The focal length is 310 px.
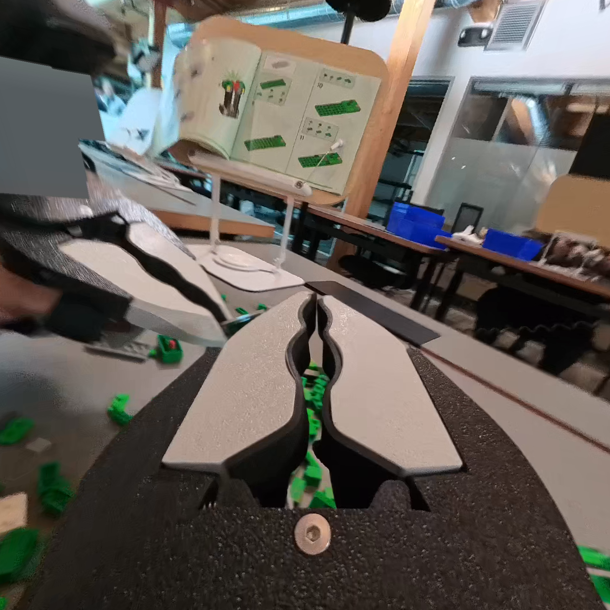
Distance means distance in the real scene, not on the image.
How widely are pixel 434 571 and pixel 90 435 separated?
210 mm

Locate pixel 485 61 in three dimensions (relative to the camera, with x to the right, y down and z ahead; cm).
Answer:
(187.6, -248.6, 325.7)

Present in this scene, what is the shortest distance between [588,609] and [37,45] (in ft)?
0.74

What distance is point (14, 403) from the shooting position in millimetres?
195

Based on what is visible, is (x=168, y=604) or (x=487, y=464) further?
(x=487, y=464)

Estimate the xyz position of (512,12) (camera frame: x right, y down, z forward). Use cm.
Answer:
(201.1, -280.1, 307.1)

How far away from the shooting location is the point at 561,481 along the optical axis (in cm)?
24.5

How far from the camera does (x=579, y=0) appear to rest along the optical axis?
2.75m

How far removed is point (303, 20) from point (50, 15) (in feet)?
16.50

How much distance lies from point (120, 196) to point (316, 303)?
0.16m

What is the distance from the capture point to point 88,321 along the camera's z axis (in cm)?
16.5

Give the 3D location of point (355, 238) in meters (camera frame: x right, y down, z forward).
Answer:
(0.341, -0.424, 2.048)

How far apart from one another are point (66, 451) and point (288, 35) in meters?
0.61

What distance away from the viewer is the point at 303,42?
49.9 cm

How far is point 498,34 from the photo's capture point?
10.375 feet

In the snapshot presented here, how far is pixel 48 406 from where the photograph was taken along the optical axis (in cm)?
19.9

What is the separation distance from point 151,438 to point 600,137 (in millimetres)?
1677

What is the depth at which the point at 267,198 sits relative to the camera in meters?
2.62

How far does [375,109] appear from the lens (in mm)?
478
